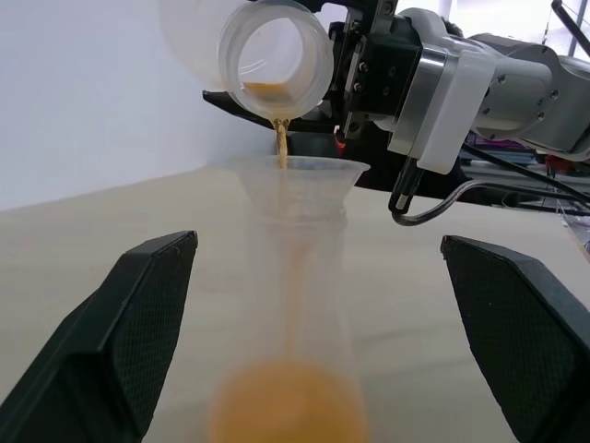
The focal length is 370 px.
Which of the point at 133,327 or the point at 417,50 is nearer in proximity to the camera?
the point at 133,327

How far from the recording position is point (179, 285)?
89mm

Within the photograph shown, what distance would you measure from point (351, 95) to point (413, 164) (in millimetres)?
44

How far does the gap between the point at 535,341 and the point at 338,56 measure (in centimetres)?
16.1

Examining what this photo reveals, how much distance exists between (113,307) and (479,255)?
78 mm

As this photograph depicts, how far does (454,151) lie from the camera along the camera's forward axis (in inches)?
6.17

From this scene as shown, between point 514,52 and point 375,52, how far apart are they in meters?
0.104

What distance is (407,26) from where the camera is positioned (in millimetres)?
168

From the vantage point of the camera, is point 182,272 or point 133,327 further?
point 182,272

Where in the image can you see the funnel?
(297, 175)

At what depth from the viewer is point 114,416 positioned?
6.2cm

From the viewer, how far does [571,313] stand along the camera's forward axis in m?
0.061

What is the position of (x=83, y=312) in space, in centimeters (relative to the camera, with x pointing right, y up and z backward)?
(-3.5, -1.5, -6.0)

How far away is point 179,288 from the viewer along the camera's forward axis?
88 mm

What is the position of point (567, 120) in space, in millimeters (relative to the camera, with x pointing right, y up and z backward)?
(169, 64, -221)

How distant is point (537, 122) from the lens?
0.729 feet

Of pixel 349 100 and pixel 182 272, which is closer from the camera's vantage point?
pixel 182 272

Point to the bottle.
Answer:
(297, 294)

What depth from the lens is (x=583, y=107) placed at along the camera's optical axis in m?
0.216

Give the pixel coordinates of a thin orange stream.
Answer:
[279, 144]
